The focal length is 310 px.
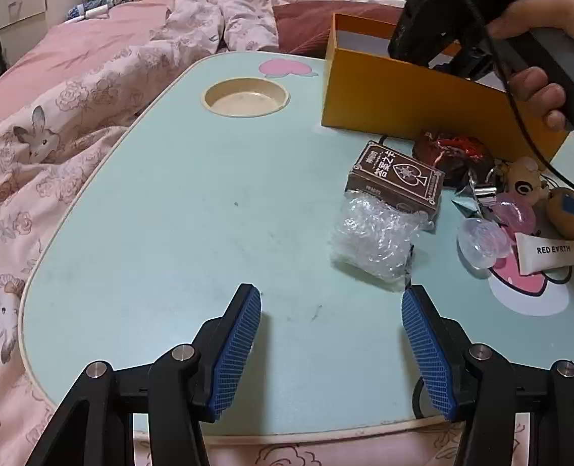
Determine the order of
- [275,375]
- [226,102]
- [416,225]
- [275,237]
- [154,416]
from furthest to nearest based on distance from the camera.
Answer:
1. [226,102]
2. [275,237]
3. [416,225]
4. [275,375]
5. [154,416]

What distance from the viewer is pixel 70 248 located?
5.84 inches

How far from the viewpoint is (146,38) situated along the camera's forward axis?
0.660m

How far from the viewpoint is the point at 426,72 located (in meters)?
0.180

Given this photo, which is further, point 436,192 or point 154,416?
point 436,192

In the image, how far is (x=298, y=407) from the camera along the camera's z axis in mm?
112

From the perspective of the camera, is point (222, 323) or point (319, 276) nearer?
point (222, 323)

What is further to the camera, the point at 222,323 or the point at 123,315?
the point at 123,315

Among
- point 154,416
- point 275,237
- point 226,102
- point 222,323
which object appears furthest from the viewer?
point 226,102

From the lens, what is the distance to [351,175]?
0.570ft

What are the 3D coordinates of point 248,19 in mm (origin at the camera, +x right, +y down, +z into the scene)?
(-102, -465, 567)

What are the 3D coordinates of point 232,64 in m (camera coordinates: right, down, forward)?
(-0.064, -0.180, 0.300)

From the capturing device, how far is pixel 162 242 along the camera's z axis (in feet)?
0.516

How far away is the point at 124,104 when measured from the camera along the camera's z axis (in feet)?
1.096

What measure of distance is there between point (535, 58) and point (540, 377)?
16.5 centimetres

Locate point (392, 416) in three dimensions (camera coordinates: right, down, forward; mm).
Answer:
(41, 79, 109)

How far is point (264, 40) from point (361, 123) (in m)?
0.374

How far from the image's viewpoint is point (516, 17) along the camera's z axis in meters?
0.106

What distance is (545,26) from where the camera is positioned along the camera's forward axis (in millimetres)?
96

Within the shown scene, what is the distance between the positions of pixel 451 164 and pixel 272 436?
0.191 m

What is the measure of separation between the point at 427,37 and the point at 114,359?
0.257 m

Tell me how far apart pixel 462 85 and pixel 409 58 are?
0.147 feet

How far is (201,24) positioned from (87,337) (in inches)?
24.49
